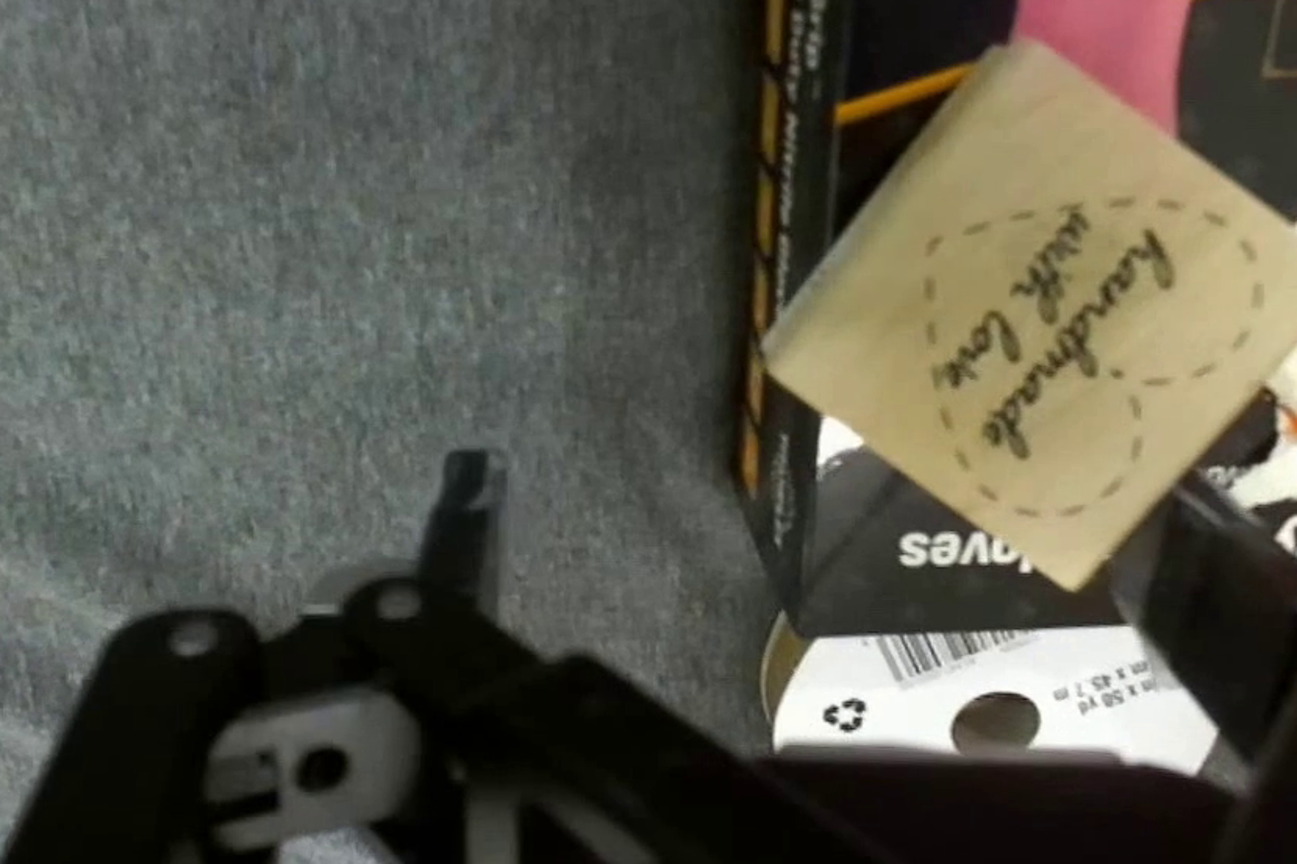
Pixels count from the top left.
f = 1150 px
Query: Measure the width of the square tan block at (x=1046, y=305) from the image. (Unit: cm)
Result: About 5.6 cm, judging by the image.
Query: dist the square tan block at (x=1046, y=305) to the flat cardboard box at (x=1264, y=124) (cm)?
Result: Looks like 4.3 cm.
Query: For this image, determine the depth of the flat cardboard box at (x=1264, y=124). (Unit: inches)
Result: Depth: 6.4 in.
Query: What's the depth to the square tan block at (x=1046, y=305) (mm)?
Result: Depth: 154 mm.
